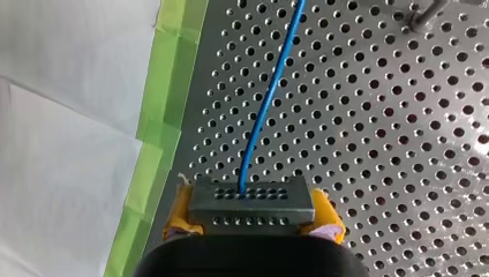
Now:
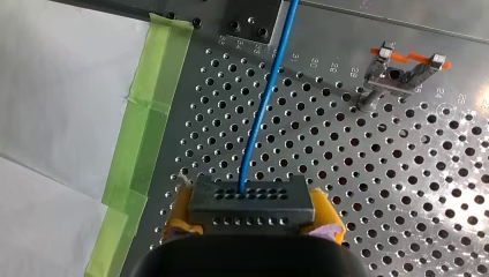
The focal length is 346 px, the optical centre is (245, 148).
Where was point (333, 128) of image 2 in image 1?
[382, 53]
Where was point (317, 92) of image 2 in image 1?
[365, 11]
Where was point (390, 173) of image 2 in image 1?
[443, 103]
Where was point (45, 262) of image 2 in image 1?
[85, 195]
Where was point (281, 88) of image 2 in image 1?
[323, 7]
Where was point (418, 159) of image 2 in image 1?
[476, 86]
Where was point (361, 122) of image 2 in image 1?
[414, 45]
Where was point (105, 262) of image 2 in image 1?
[143, 195]
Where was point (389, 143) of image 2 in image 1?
[444, 69]
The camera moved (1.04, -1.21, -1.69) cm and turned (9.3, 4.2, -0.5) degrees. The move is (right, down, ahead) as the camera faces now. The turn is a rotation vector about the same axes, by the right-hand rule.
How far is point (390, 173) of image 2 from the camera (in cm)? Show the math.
Same point in image 1: (443, 103)
Lens distortion: small
Corrected for the turn = (443, 103) rotated by (-9.3, -4.2, 0.5) degrees = (409, 162)
Shift in x = 409 − 390 = 19 px
Pixels from centre = 409 − 245 = 164 px
Depth = (focal length × move right − pixels from centre × move ahead) / shift = (346 × 1.04 − 164 × (-1.69)) / 19 = (359.84 − (-277.16)) / 19 = 637 / 19 = 33.5 cm
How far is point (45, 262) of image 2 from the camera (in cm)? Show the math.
Same point in image 1: (85, 195)
Lens distortion: small
Corrected for the turn = (85, 195) rotated by (-9.3, -4.2, 0.5) degrees = (46, 255)
Shift in y = 255 − 262 = -7 px, too small to triangulate
Depth ≈ 41.3 cm
